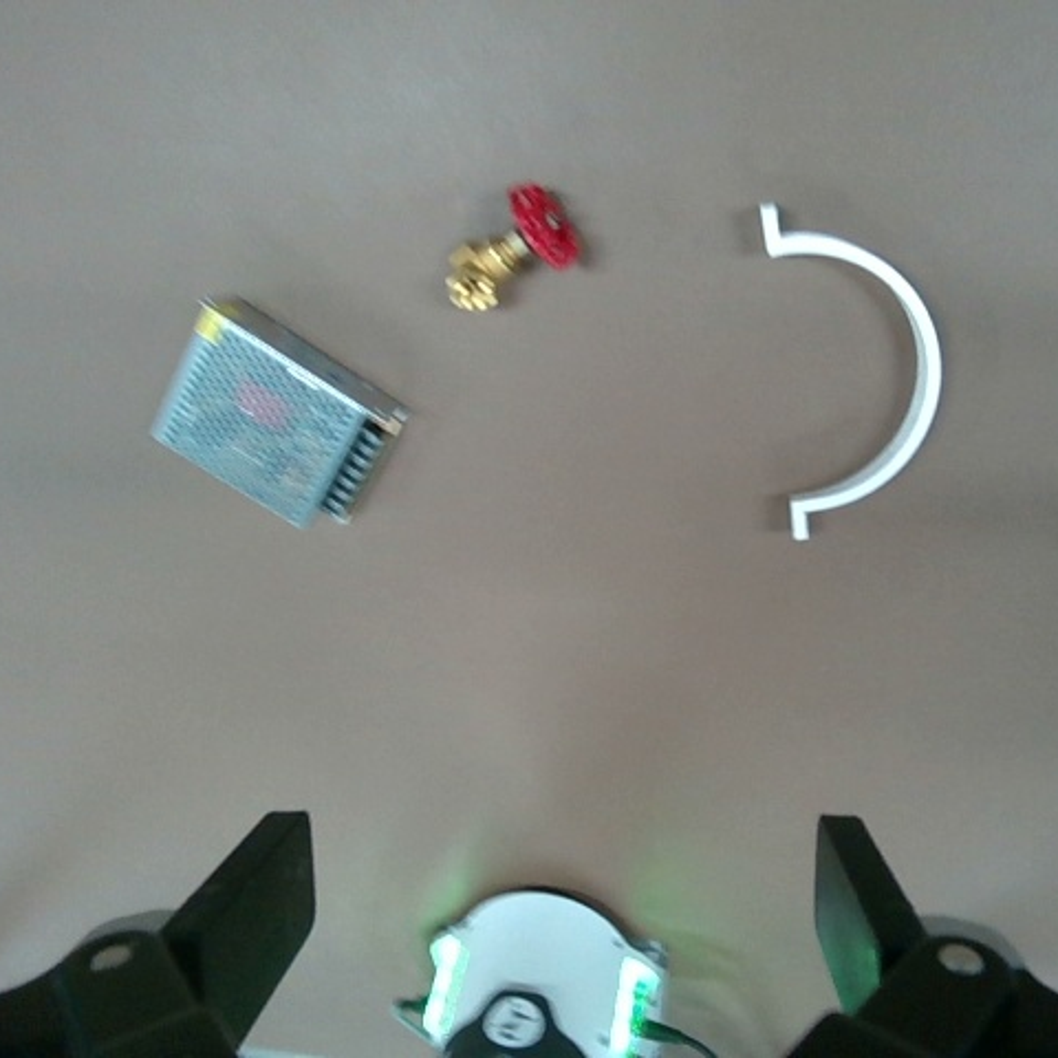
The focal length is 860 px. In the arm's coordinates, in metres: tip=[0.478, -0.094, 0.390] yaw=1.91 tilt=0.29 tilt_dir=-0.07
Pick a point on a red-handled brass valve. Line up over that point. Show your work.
Red-handled brass valve: pixel (545, 232)
Going straight down, the gripper lands at: (674, 415)
Offset right in the picture ≈ -0.068 m
Offset up in the picture ≈ 0.111 m
Picture right, in the arm's axes = (cos(yaw), sin(yaw)) = (cos(1.91), sin(1.91)) = (-0.333, 0.943)
Picture up, in the arm's axes = (-sin(yaw), cos(yaw)) = (-0.943, -0.333)
Move = offset right · picture right + offset up · picture up = -0.068 · (-0.333, 0.943) + 0.111 · (-0.943, -0.333) = (-0.082, -0.101) m
New position = tip + move = (0.478, -0.094) + (-0.082, -0.101) = (0.396, -0.195) m
Length of the move = √((-0.082)² + (-0.101)²) = 0.130 m
Lined up already (within 0.02 m)? 0.130 ≥ 0.02, so no
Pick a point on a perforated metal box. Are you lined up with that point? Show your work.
Perforated metal box: pixel (261, 408)
Going straight down, the gripper lands at: (674, 415)
Offset right in the picture ≈ -0.256 m
Offset up in the picture ≈ 0.012 m
Picture right, in the arm's axes = (cos(yaw), sin(yaw)) = (cos(1.91), sin(1.91)) = (-0.333, 0.943)
Picture up, in the arm's axes = (-sin(yaw), cos(yaw)) = (-0.943, -0.333)
Move = offset right · picture right + offset up · picture up = -0.256 · (-0.333, 0.943) + 0.012 · (-0.943, -0.333) = (0.074, -0.245) m
New position = tip + move = (0.478, -0.094) + (0.074, -0.245) = (0.552, -0.339) m
Length of the move = √(0.074² + (-0.245)²) = 0.256 m
Lined up (within 0.02 m)? 0.256 ≥ 0.02, so no
